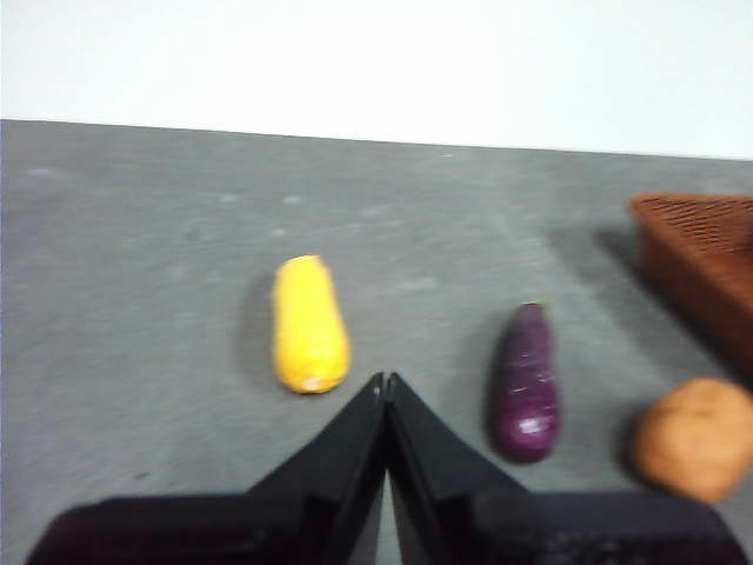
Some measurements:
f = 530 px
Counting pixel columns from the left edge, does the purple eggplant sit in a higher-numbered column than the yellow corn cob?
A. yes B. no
A
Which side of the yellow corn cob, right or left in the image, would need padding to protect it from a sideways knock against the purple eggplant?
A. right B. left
A
